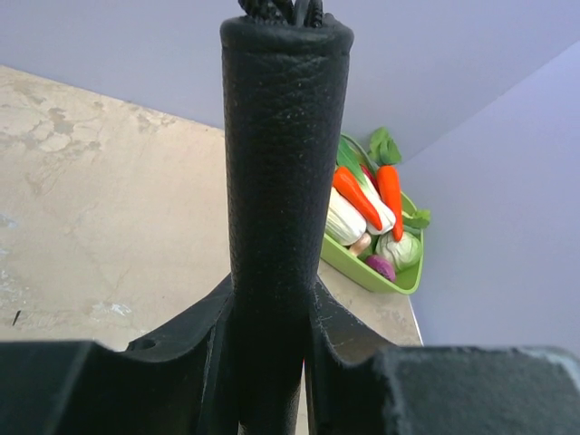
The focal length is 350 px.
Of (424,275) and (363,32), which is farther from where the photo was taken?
(424,275)

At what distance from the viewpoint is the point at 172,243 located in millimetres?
538

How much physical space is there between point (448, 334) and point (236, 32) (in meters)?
0.854

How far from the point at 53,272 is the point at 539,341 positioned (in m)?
0.800

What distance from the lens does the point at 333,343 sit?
0.076 meters

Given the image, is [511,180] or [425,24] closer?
[425,24]

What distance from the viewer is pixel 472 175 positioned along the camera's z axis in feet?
2.619

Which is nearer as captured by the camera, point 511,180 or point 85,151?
point 85,151

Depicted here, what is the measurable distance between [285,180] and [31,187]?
51.5 cm

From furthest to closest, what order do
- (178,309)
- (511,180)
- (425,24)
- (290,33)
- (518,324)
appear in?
(511,180) > (518,324) > (425,24) > (178,309) > (290,33)

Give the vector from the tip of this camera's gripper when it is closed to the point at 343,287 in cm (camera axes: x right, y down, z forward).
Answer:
(10.5, 11.1, 56.3)

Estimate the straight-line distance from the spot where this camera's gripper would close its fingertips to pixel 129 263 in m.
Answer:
0.407

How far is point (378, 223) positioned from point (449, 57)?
1.107ft

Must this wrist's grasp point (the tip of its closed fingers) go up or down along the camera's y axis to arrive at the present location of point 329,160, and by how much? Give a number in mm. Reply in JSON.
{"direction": "up", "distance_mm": 37}

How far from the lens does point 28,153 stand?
472 millimetres

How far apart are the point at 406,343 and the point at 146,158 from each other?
62.6 centimetres

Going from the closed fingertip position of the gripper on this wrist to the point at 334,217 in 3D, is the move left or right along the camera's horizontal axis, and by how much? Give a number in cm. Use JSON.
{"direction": "right", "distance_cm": 8.0}

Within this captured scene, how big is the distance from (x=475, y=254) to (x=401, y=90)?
386 millimetres

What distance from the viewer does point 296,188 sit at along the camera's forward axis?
0.076m

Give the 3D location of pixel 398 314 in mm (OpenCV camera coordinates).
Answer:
(225, 206, 776)

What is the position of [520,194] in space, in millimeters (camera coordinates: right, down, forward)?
(458, -53, 713)

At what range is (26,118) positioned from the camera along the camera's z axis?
0.491 m

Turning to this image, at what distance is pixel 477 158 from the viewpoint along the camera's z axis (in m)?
0.796

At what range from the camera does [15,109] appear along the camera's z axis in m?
0.488

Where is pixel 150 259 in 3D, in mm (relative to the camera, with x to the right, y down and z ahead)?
(-209, 57, 507)

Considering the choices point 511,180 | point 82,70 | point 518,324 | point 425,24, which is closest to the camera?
point 82,70

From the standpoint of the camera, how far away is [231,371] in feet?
0.325
